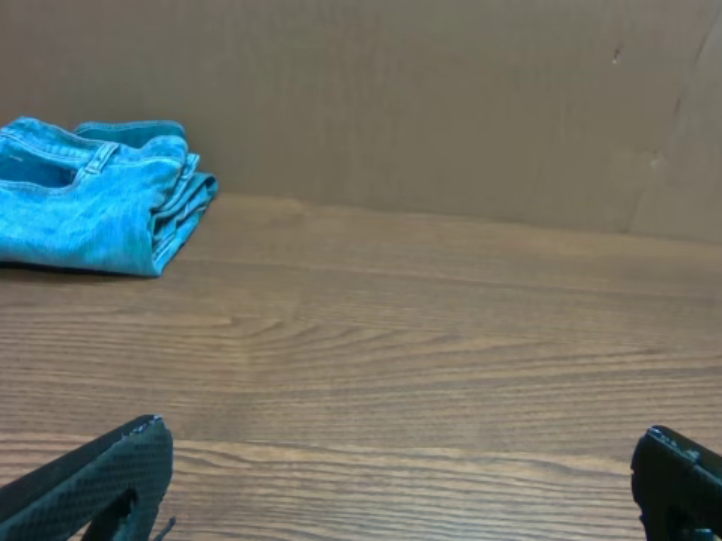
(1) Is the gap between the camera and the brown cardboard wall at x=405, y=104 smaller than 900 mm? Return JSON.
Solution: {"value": true}
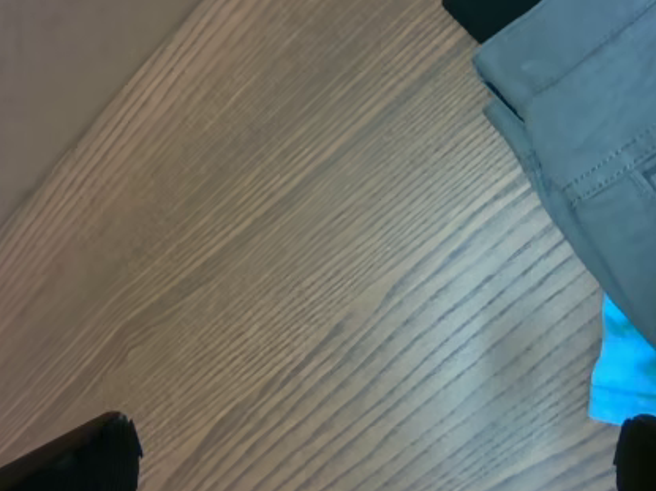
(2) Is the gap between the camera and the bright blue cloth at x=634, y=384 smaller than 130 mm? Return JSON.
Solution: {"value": false}
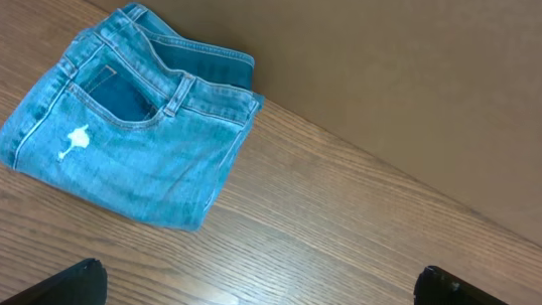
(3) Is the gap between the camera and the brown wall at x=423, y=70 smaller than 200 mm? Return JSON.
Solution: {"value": false}
